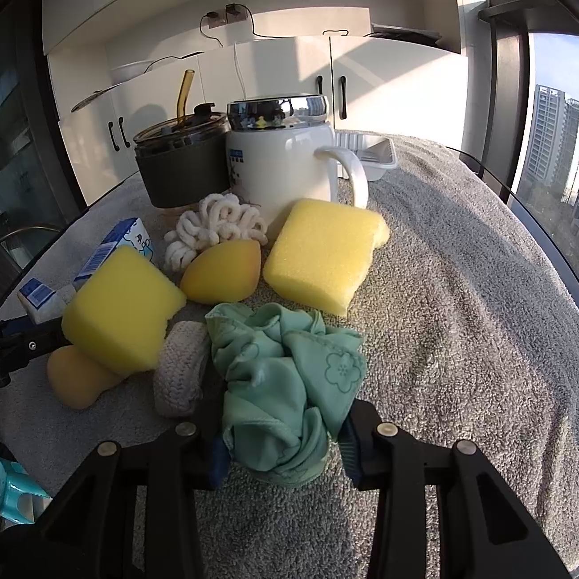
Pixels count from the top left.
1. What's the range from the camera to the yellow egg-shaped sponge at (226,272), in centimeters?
15.6
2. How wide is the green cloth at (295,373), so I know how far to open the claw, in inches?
1.9
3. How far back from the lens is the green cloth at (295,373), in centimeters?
8.6
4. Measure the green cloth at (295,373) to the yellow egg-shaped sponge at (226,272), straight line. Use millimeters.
90
